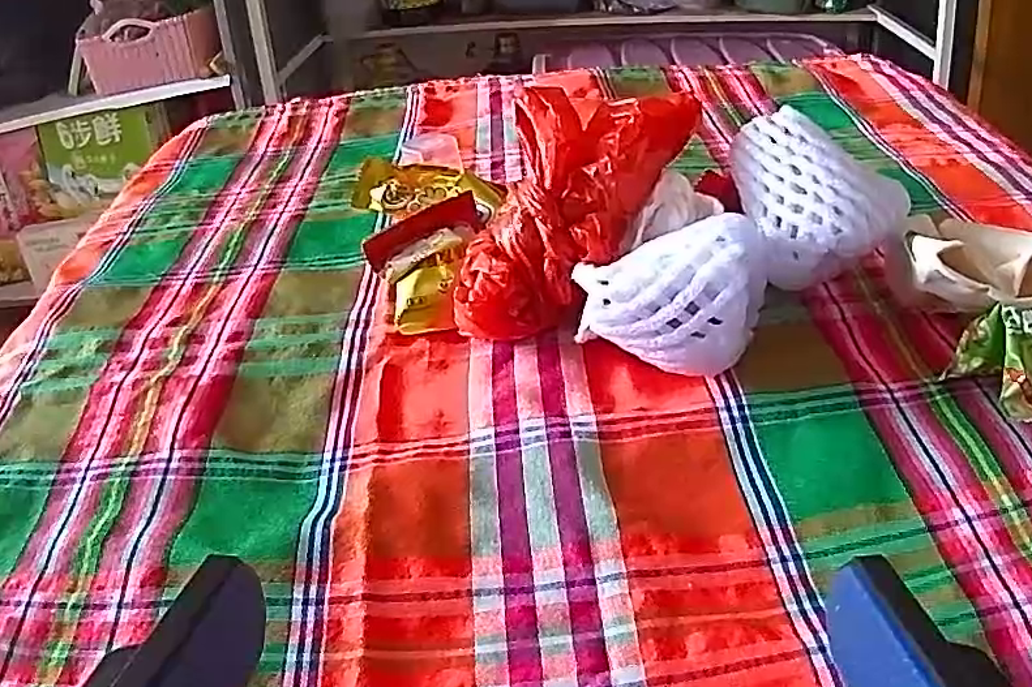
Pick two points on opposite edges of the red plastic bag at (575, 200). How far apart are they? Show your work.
Real span ≈ 9.5 cm
Endpoints: (527, 336), (611, 100)
Apparent span = √((611 - 527)² + (336 - 100)²) = 251 px
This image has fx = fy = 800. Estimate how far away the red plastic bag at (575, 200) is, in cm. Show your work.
Depth = focal length · real span / apparent span = 800 · 9.5 / 251 = 30.3 cm
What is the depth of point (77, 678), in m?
0.188
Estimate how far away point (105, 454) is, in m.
0.271
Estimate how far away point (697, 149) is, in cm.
47.0
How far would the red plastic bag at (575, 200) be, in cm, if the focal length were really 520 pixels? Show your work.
Depth = focal length · real span / apparent span = 520 · 9.5 / 251 = 19.7 cm
